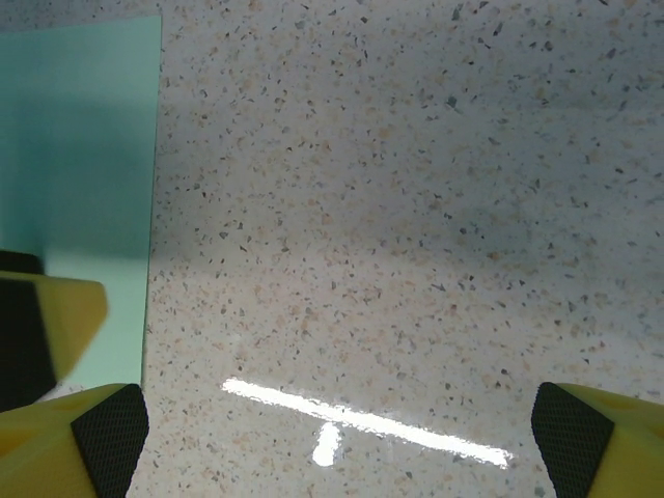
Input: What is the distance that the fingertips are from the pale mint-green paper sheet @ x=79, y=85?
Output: 21.7 centimeters
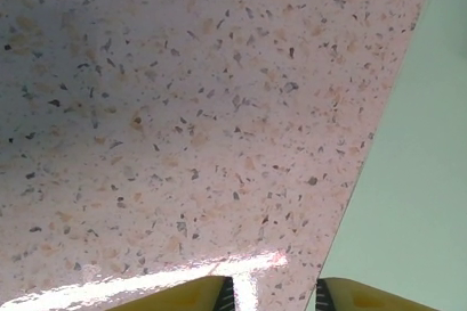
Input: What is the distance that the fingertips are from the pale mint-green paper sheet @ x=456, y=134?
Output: 13.7 centimeters
